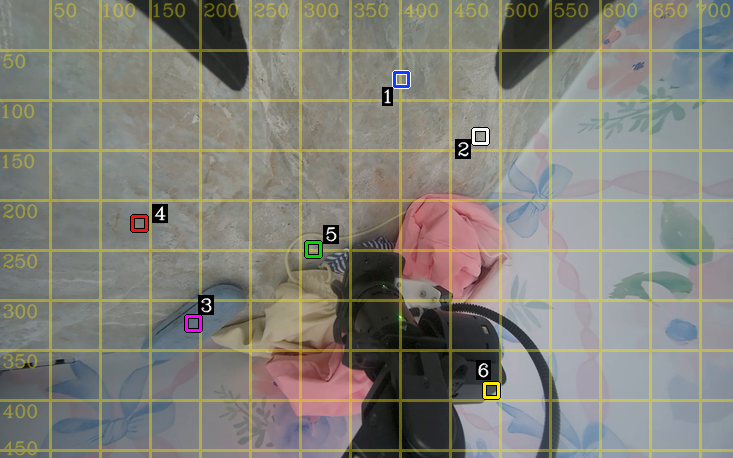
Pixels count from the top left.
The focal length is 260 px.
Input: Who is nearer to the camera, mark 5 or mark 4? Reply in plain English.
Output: Depth-wise, of mark 5 and mark 4, the nearer is mark 4.
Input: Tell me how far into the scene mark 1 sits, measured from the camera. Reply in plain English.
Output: Relative to the camera, mark 1 sits at a depth of 323 millimeters.
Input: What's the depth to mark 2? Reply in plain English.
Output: The estimated depth of mark 2 from the camera is 437 millimeters.
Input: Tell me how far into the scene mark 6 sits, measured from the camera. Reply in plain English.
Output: The distance from the camera to mark 6 comes out to 219 millimeters.
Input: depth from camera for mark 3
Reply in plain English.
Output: The distance between the lens and mark 3 is 368 millimeters.
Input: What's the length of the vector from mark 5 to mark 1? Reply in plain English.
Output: Between mark 5 and mark 1, the distance is 271 millimeters.
